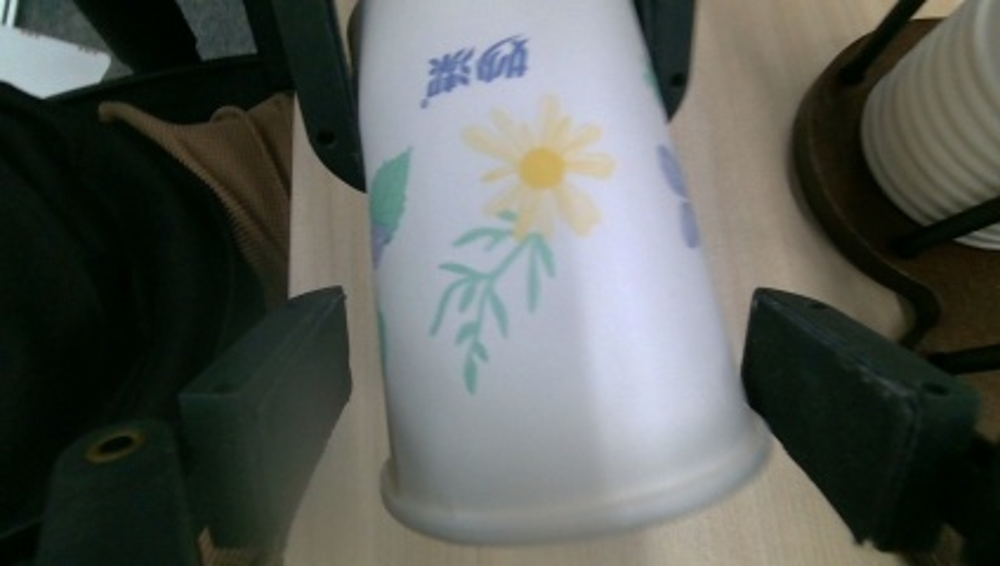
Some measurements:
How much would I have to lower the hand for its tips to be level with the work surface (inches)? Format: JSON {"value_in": 2.2}
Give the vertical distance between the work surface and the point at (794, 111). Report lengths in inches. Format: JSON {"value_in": 0.0}
